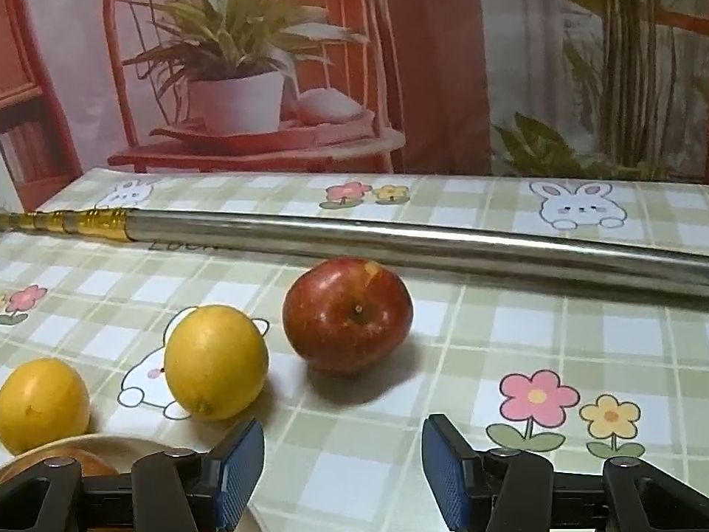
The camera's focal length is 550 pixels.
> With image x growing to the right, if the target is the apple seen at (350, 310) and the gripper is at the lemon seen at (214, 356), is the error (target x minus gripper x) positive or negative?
Positive
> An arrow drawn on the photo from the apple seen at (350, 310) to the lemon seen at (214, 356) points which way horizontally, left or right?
Left
